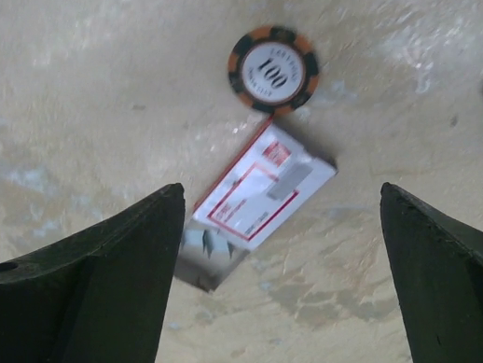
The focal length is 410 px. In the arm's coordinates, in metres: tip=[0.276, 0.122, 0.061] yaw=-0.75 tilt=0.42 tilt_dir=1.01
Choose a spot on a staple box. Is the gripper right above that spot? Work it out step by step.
Staple box: pixel (264, 181)
Going straight down, the gripper lands at: (288, 164)
Gap right in the picture ≈ -0.012 m
Gap up in the picture ≈ -0.010 m
Picture right, in the arm's axes = (cos(yaw), sin(yaw)) = (cos(-0.75), sin(-0.75)) = (0.732, -0.682)
Picture up, in the arm's axes = (-sin(yaw), cos(yaw)) = (0.682, 0.732)
Move = gap right * picture right + gap up * picture up = -0.012 * (0.732, -0.682) + (-0.010) * (0.682, 0.732) = (-0.016, 0.001) m
Goal = tip + move = (0.276, 0.122) + (-0.016, 0.001) = (0.260, 0.123) m
Distance to move = sqrt((-0.016)^2 + 0.001^2) = 0.016 m
Lined up (within 0.02 m)? 0.016 < 0.02, so yes
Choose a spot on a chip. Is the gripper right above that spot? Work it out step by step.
Chip: pixel (273, 71)
Going straight down, the gripper lands at: (288, 164)
Gap right in the picture ≈ -0.008 m
Gap up in the picture ≈ 0.042 m
Picture right, in the arm's axes = (cos(yaw), sin(yaw)) = (cos(-0.75), sin(-0.75)) = (0.732, -0.682)
Picture up, in the arm's axes = (-sin(yaw), cos(yaw)) = (0.682, 0.732)
Move = gap right * picture right + gap up * picture up = -0.008 * (0.732, -0.682) + 0.042 * (0.682, 0.732) = (0.023, 0.036) m
Goal = tip + move = (0.276, 0.122) + (0.023, 0.036) = (0.299, 0.158) m
Distance to move = sqrt(0.023^2 + 0.036^2) = 0.043 m
Lined up (within 0.02 m)? 0.043 >= 0.02, so no
